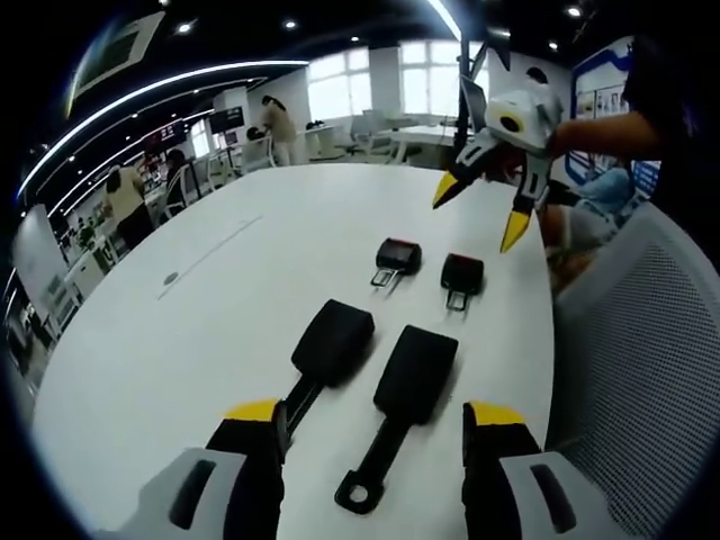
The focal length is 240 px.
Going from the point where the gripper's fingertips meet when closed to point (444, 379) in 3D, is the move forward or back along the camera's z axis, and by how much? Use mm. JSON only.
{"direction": "forward", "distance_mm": 52}

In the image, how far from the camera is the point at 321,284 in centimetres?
29.9

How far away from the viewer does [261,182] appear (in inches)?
28.10

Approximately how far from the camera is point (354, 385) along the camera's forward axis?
19.9 centimetres

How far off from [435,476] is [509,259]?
0.300m

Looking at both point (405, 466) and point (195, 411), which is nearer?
point (405, 466)

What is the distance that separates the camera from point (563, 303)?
0.763 feet

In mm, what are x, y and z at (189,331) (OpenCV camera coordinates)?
(-247, 60, 251)

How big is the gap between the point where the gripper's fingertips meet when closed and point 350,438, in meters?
0.081

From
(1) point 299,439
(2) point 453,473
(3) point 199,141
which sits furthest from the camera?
(3) point 199,141

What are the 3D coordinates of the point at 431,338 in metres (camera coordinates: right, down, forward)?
(0.050, 0.042, 0.190)

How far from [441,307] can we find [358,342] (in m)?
0.105

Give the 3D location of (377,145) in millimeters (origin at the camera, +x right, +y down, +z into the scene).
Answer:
(69, -1499, 2196)

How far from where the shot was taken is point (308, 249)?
362 millimetres

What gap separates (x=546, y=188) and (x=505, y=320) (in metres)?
0.163

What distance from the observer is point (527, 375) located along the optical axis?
183 mm

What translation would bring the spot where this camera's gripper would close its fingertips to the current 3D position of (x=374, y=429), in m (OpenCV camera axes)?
(-0.001, 0.056, 0.052)

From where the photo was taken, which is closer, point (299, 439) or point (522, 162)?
point (299, 439)

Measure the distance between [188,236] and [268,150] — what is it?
10.217 feet

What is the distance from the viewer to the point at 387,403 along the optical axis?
0.163 m

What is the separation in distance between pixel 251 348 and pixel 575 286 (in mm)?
392

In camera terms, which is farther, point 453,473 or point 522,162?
point 522,162

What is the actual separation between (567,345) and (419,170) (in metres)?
0.625

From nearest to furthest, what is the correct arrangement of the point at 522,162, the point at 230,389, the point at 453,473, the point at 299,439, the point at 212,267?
the point at 453,473 → the point at 299,439 → the point at 230,389 → the point at 522,162 → the point at 212,267

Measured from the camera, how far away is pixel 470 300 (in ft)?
0.851

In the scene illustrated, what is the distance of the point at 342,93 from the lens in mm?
3447

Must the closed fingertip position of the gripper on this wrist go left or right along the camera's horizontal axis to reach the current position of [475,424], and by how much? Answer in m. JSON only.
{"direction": "right", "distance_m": 0.039}
